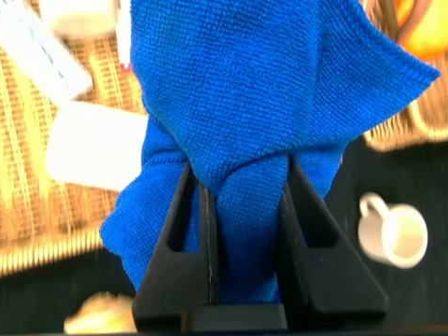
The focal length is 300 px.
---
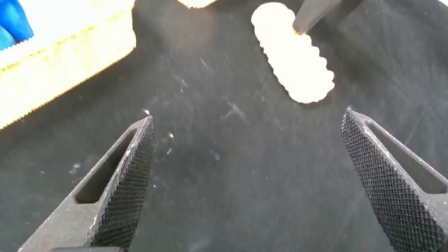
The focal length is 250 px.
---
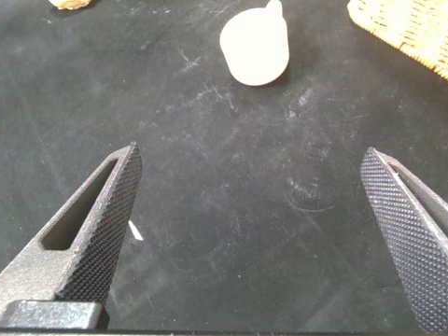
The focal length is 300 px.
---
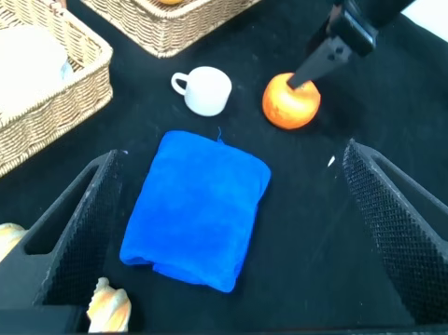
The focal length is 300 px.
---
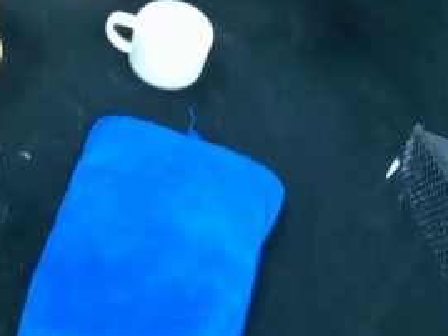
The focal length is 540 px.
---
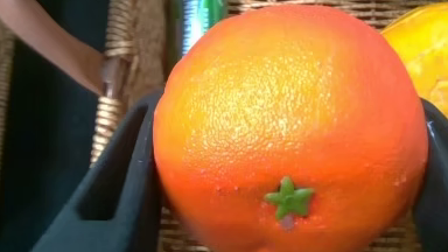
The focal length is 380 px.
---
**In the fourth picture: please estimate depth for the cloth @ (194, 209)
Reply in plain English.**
It's roughly 29 cm from the lens.

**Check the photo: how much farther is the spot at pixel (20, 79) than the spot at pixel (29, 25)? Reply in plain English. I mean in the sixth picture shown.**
About 11 cm further away.

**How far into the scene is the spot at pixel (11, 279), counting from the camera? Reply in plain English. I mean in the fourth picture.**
It's 6 cm away.

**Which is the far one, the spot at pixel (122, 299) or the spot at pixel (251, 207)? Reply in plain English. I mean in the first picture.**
The spot at pixel (122, 299) lies farther out.

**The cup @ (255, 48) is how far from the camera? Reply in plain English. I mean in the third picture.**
It's 24 cm away.

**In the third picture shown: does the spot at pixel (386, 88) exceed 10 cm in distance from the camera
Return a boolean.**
True

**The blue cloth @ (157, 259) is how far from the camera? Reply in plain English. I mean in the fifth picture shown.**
The camera is 29 cm from the blue cloth @ (157, 259).

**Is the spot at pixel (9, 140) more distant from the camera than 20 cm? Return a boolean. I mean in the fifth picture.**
True

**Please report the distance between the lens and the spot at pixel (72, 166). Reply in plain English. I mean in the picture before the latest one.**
Roughly 34 cm.

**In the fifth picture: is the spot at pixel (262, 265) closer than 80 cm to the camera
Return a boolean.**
True

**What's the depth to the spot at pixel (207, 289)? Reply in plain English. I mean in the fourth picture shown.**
That's 28 cm.

